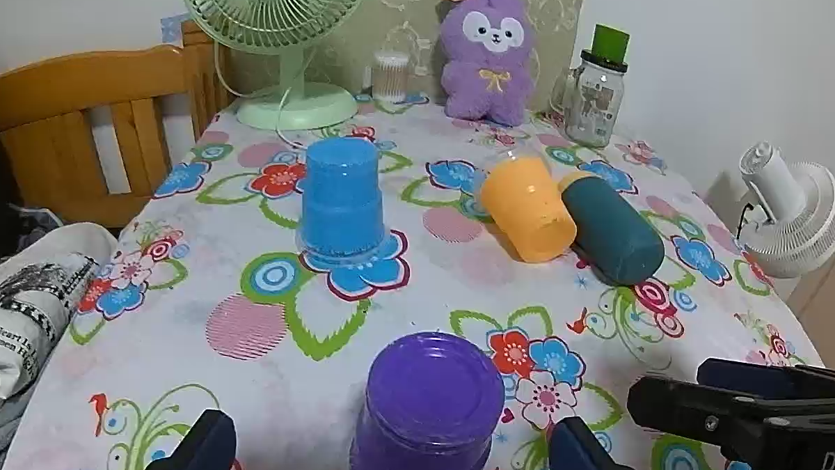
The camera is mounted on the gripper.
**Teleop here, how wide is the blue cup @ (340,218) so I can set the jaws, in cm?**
approximately 5.9 centimeters

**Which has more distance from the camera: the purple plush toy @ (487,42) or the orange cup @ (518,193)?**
the purple plush toy

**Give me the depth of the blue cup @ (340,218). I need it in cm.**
approximately 30.3 centimeters

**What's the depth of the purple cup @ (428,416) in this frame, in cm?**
approximately 14.8 centimeters

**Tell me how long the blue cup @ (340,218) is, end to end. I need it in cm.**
approximately 9.3 centimeters

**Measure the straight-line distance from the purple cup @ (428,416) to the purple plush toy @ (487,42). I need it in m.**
approximately 0.555 meters

